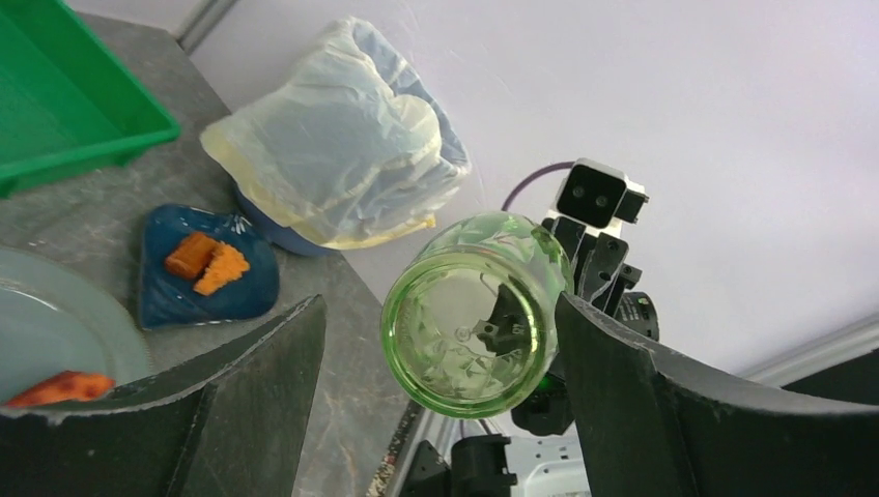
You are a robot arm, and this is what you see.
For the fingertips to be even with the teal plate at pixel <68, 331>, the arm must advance 4 inches.
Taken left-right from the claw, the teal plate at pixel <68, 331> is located 12 inches to the left.
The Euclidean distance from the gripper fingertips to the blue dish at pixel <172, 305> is 16 inches.
